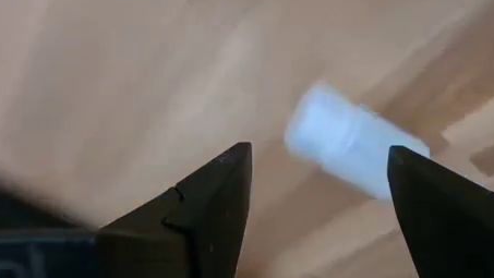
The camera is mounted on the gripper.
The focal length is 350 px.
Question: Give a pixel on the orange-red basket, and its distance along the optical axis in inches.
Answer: I'd need a view that shows the orange-red basket, and this one doesn't.

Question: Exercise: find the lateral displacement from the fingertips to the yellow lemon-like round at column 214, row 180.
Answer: I can't find the yellow lemon-like round in this picture.

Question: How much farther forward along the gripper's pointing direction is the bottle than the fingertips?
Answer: About 2.8 inches.

